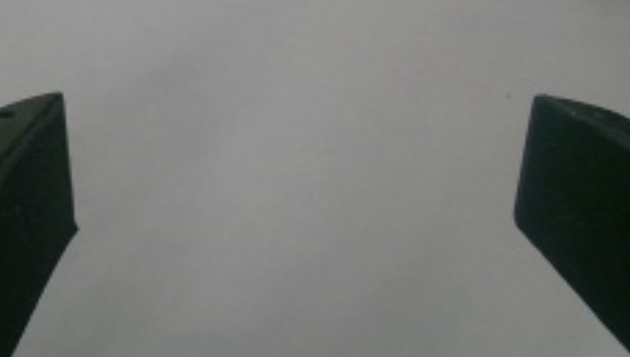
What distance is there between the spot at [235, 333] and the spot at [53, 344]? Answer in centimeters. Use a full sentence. The distance from the spot at [235, 333] to the spot at [53, 344] is 4.8 cm.
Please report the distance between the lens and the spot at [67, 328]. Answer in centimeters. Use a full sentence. Relative to the camera, the spot at [67, 328] sits at a depth of 15.0 cm.
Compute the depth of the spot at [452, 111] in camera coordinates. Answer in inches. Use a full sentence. The estimated depth of the spot at [452, 111] from the camera is 8.7 in.
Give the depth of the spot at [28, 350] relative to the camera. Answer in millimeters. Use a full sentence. Measured from the camera, the spot at [28, 350] is 145 mm away.
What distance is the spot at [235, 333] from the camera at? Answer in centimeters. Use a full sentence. The depth of the spot at [235, 333] is 16.8 cm.
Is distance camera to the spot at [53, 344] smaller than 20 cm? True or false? True
